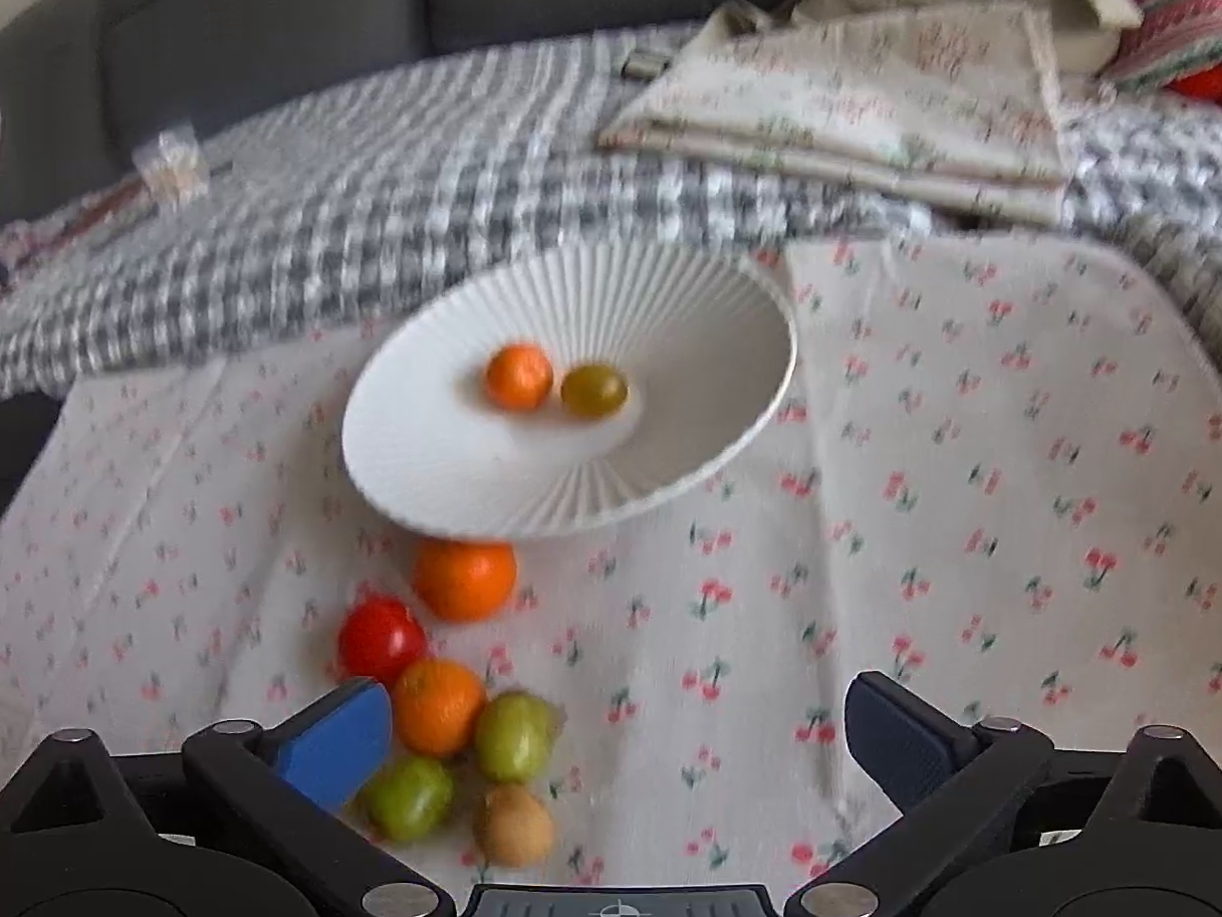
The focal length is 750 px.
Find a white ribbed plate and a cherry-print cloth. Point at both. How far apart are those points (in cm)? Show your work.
White ribbed plate: pixel (696, 326), depth ≈ 36.6 cm
Cherry-print cloth: pixel (1002, 494), depth ≈ 28.2 cm
Offset across the image ≈ 14.7 cm
Depth offset = 36.6 − 28.2 = 8.4 cm
Straight-line distance = √(offset across the image² + depth offset²) = √(14.7² + 8.4²) = 16.9 cm
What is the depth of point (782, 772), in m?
0.232
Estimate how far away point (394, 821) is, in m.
0.227
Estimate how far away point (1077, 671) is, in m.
0.224
